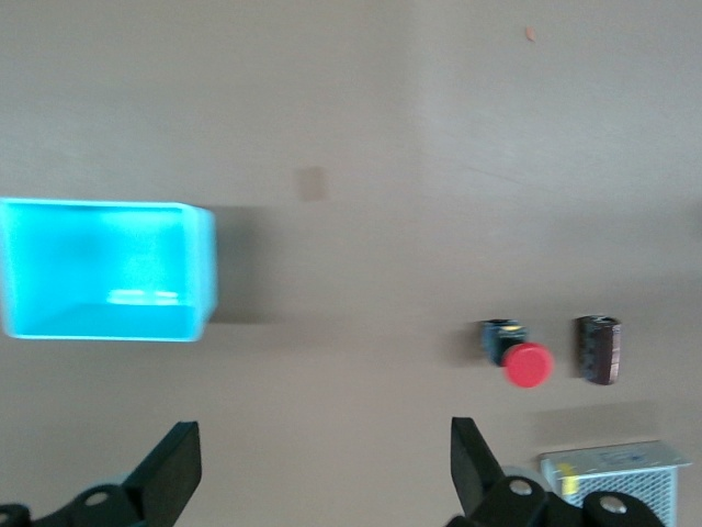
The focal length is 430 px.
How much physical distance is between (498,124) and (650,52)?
0.15 meters

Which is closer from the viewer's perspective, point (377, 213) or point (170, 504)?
point (170, 504)

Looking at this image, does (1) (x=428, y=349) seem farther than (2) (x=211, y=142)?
Yes

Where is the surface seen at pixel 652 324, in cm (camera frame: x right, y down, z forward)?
(29.4, 5.6, 41.7)

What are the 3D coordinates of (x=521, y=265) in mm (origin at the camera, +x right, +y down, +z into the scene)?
(158, -3, 401)

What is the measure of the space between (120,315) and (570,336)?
0.42 meters

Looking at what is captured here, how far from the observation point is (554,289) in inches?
16.01

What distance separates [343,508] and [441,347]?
201 millimetres

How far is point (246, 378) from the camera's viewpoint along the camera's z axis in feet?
1.35

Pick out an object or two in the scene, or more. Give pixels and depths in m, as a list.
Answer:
- cyan bin (203, 264): 0.358 m

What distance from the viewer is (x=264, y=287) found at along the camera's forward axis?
1.302 feet

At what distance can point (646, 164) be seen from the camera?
38.7 cm

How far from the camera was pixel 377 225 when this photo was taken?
39.0 cm

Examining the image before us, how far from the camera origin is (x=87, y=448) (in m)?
0.42

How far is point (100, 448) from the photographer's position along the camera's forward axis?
0.42 m

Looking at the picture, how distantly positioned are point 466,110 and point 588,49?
4.62 inches

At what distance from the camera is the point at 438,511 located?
1.464ft

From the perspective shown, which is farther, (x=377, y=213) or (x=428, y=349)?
(x=428, y=349)
